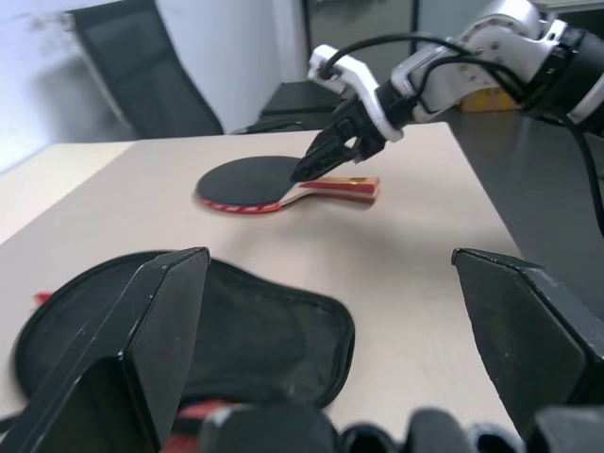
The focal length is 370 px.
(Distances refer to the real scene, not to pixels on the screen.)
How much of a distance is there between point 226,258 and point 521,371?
330 millimetres

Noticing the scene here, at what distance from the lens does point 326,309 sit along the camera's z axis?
300mm

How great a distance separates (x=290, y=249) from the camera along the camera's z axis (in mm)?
383

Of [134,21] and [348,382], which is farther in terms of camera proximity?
[134,21]

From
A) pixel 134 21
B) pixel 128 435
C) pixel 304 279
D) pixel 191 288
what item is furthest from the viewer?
pixel 134 21

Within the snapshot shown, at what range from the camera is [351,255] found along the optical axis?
0.365 meters

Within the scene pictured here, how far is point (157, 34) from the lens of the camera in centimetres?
89.2

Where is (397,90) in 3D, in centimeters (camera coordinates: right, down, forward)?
(8.5, -12.3, 32.8)

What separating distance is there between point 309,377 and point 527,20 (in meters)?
0.298

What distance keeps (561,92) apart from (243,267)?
0.304 m

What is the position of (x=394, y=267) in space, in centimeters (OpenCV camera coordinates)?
(8.6, 3.6, 34.5)

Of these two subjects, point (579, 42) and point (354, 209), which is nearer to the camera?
point (579, 42)

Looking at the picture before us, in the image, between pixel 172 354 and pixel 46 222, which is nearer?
pixel 172 354

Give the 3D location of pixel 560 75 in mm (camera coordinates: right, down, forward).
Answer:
(195, -117, 278)

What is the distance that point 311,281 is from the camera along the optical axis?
33.7 cm

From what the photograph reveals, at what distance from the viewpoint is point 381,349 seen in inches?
10.64

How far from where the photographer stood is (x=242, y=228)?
16.68 inches

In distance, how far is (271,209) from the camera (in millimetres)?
447

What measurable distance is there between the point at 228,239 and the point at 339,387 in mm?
220

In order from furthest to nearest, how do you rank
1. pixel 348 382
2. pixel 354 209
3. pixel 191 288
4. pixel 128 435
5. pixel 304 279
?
pixel 354 209 > pixel 304 279 > pixel 348 382 > pixel 191 288 > pixel 128 435

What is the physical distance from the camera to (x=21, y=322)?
0.329 meters

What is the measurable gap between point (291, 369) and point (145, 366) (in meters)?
0.203

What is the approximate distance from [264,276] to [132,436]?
285 mm
